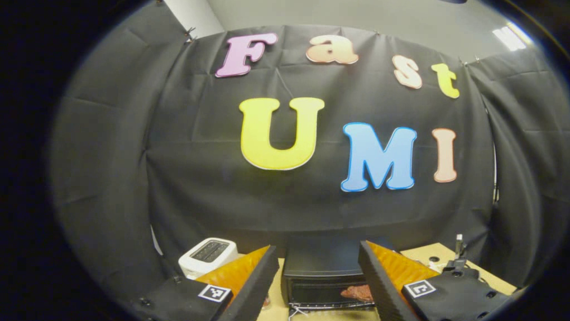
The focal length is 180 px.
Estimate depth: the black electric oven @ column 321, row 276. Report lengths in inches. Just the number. 13.2
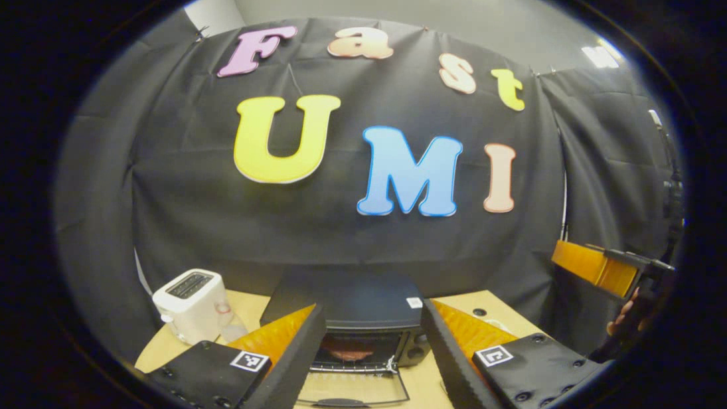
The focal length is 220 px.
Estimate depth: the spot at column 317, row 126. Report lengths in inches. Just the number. 24.5
